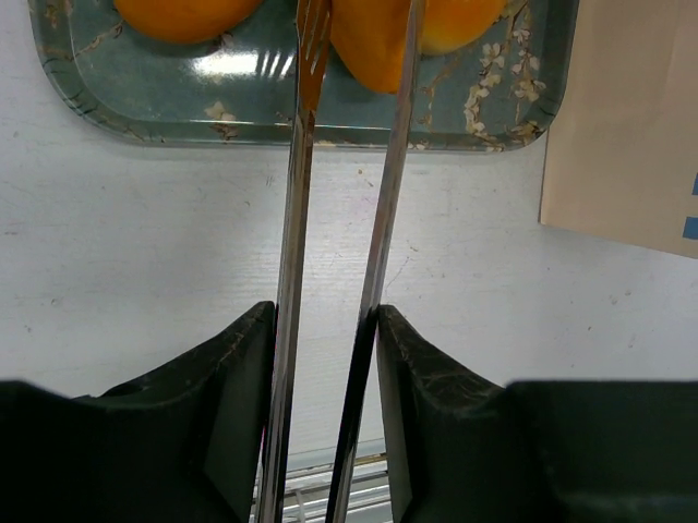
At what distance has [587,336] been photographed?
0.38 metres

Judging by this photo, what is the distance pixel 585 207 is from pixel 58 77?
1.055 feet

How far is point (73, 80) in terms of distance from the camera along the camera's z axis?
214 millimetres

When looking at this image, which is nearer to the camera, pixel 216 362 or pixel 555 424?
pixel 555 424

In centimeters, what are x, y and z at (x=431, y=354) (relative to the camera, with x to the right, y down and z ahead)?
(2.0, 2.0, 9.6)

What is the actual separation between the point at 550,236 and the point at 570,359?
0.12 metres

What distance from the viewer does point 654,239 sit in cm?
24.9

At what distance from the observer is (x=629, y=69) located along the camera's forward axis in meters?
0.25

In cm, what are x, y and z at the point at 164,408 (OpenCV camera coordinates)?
(-2.6, 2.1, 6.3)

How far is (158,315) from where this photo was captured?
0.27m

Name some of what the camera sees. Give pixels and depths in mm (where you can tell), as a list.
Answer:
- tray (327, 129): 260 mm
- orange pastry (376, 49)

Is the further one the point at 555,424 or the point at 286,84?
the point at 286,84

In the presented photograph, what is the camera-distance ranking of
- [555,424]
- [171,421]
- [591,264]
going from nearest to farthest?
[555,424] → [171,421] → [591,264]

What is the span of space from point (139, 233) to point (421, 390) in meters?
0.22

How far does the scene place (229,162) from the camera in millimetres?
255

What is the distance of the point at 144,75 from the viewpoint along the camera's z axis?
0.745 ft

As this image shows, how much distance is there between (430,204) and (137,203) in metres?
0.19

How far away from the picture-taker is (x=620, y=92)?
0.26m
